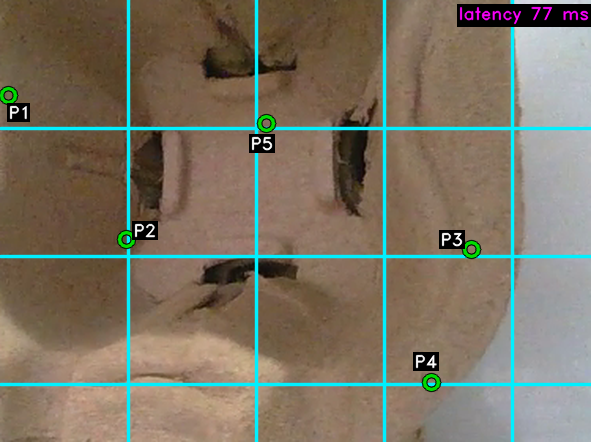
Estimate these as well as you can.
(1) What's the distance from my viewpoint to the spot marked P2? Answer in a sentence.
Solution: I'd say 0.137 m.
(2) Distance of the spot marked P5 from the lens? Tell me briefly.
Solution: Depth: 0.136 m.
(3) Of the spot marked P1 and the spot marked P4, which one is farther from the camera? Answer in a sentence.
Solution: The spot marked P1 is the farther one.
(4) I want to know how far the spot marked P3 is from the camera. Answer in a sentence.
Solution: I'd say 0.081 m.
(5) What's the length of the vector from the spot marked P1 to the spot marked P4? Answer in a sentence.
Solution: My estimate is 0.085 m.
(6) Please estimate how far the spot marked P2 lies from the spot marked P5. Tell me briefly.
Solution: About 0.041 m.
